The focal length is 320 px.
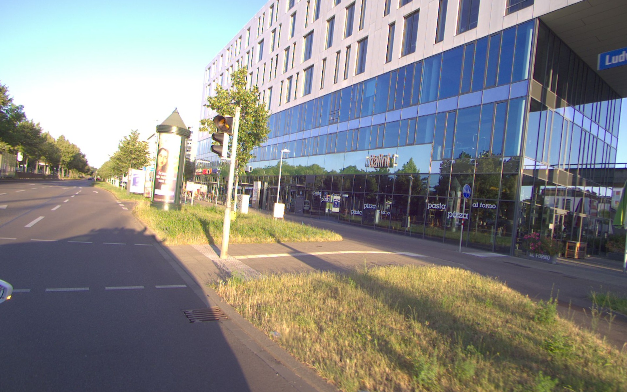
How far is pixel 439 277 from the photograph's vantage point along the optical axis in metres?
7.46

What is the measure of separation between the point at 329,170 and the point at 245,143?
40.7ft

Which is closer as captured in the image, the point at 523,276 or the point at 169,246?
the point at 169,246

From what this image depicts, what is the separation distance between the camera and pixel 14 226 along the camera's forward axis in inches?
350

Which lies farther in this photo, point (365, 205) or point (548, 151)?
point (365, 205)

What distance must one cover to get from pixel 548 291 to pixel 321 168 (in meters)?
21.4

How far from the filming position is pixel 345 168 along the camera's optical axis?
25.4 metres

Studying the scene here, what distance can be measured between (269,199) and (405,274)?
2915 cm

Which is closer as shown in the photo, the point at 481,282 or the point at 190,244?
the point at 481,282

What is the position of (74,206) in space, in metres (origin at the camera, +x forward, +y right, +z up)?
(17.68, -13.17, -0.09)

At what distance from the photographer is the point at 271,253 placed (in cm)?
877

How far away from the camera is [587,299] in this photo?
774 centimetres

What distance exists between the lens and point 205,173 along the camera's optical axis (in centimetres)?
5741

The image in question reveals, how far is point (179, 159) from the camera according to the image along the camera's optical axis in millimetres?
16778

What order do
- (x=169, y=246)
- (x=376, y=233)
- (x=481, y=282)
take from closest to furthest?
1. (x=481, y=282)
2. (x=169, y=246)
3. (x=376, y=233)

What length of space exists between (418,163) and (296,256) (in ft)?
44.3

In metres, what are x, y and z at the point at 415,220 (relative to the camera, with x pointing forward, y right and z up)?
(48.94, 15.34, -2.35)

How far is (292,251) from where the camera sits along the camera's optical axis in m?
9.34

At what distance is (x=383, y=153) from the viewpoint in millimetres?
22099

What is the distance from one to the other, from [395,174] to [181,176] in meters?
13.0

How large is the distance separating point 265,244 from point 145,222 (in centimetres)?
569

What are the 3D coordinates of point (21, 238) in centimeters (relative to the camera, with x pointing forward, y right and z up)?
(744, -677, -74)

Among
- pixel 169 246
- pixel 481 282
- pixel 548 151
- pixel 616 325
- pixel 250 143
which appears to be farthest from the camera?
pixel 548 151
